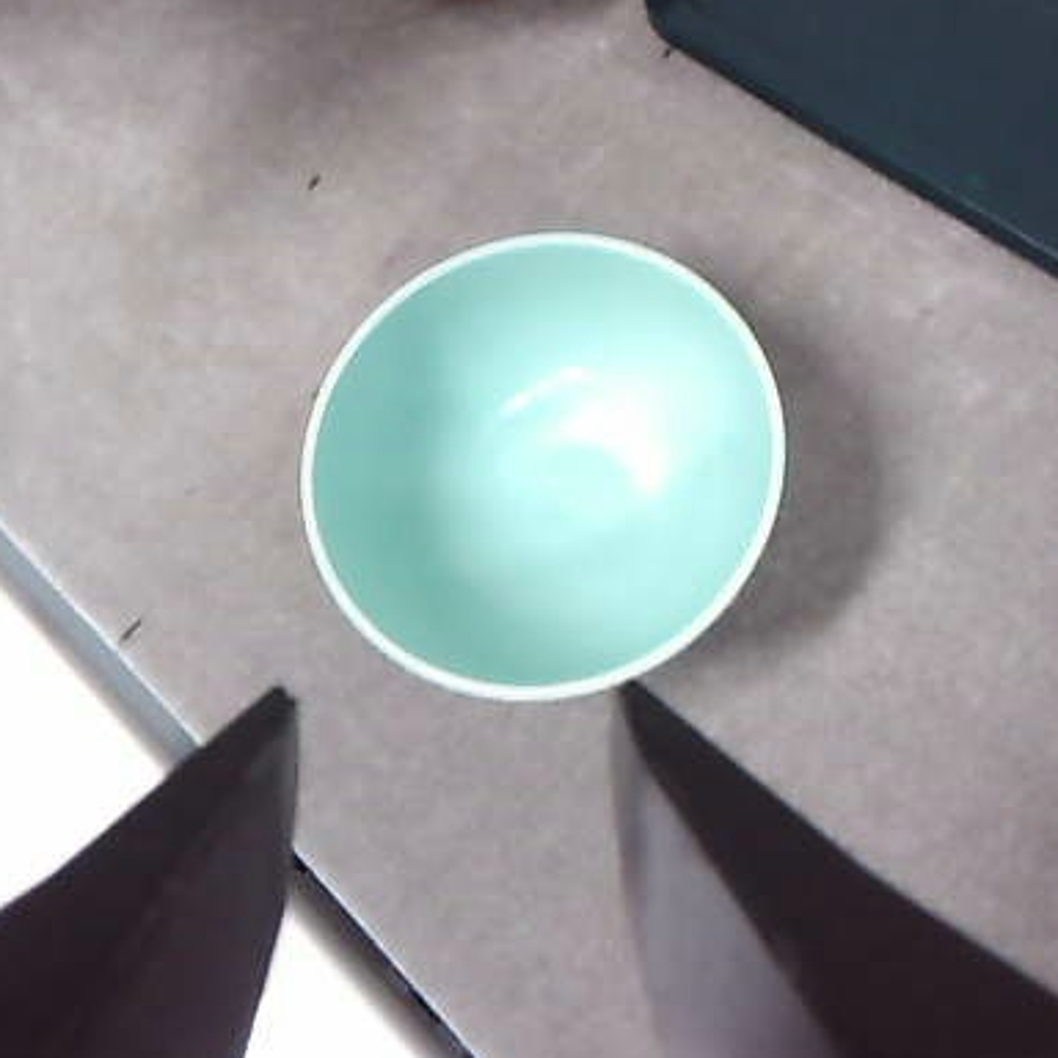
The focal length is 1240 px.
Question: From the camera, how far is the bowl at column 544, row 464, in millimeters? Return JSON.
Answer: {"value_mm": 357}

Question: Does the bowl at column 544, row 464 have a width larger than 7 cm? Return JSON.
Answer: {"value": true}

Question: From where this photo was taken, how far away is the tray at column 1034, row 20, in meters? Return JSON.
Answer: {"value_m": 0.359}

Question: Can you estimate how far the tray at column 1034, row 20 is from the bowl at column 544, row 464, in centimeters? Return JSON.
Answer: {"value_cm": 19.0}

